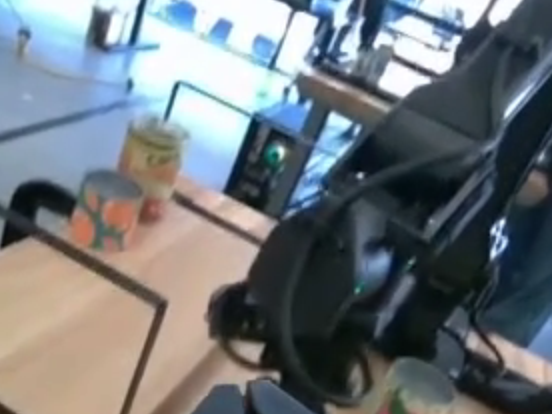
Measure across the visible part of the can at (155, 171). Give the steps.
Real size ≈ 6.0 cm
Edges: (120, 161), (176, 177)
Apparent size = sqrt((176 - 120)^2 + (177 - 161)^2) = 58 px
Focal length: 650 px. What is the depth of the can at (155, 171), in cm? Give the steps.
Depth = focal length * real size / apparent size = 650 * 6.0 / 58 = 67.2 cm
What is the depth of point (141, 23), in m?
4.580
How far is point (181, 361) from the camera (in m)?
0.542
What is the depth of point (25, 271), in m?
0.573
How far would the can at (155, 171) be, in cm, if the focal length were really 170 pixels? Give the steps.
Depth = focal length * real size / apparent size = 170 * 6.0 / 58 = 17.6 cm
